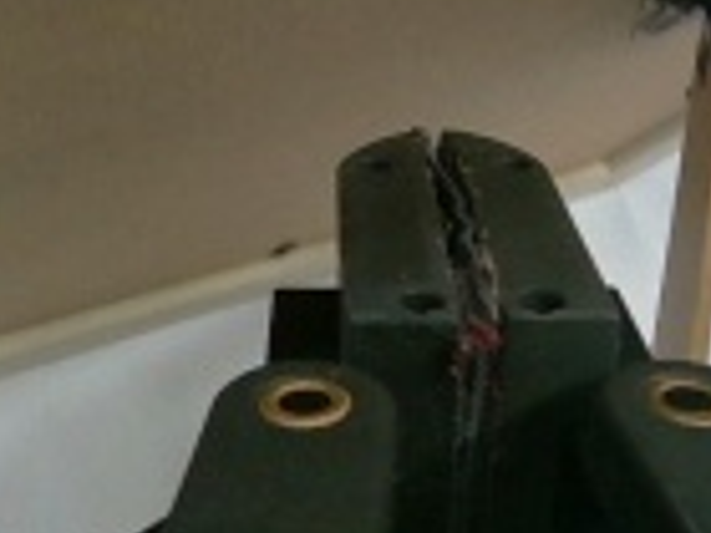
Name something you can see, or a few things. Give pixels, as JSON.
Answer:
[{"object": "stand", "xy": [708, 180]}]

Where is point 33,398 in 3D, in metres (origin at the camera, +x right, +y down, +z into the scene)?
(-0.067, 0.027, 0.230)

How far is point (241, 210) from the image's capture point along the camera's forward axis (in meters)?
0.20

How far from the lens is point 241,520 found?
0.205 feet

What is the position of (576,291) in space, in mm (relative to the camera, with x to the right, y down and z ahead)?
(16, 2, 83)

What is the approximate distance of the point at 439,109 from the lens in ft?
0.60

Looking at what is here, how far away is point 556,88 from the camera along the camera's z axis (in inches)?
7.88

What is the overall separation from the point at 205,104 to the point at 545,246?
63mm

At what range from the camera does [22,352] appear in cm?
22.0

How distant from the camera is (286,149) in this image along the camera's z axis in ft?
0.56

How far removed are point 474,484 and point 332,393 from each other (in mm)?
16

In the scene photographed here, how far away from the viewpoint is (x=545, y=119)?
0.22 metres

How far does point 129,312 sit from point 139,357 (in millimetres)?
15

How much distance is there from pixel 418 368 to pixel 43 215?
0.296 feet

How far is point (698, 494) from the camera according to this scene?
6.5 cm
